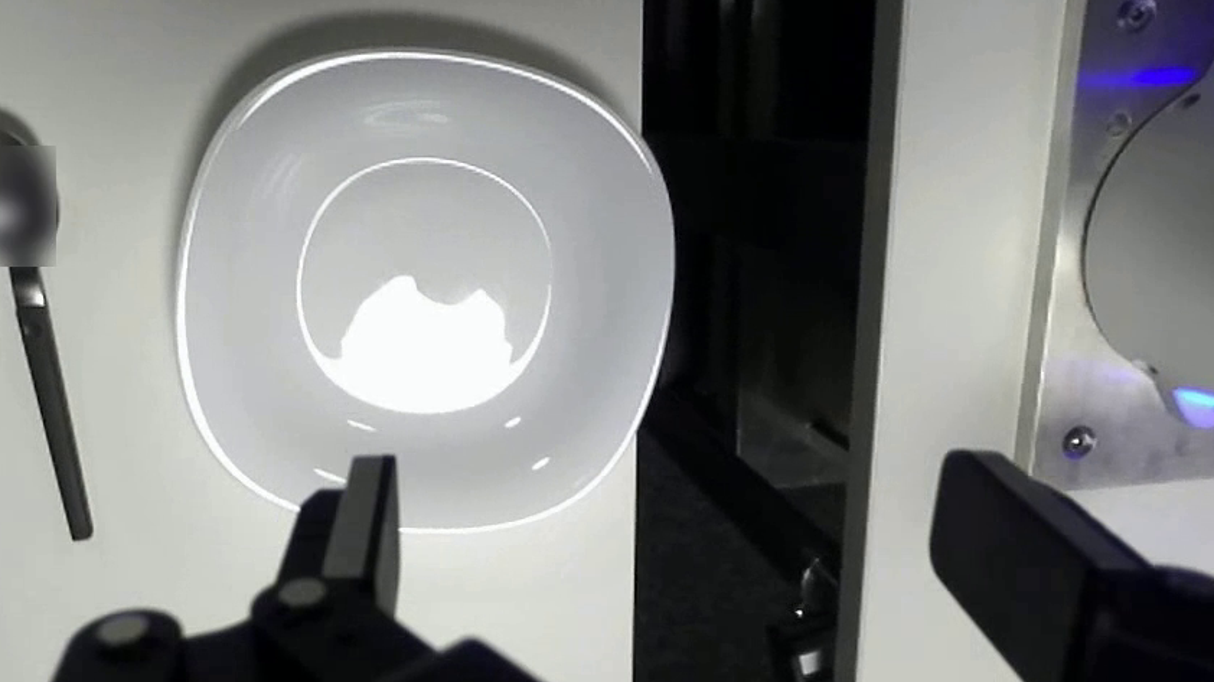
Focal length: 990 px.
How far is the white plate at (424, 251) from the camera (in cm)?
43.1
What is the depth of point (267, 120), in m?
0.412
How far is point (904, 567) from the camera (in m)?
0.517
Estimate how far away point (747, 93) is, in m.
0.995
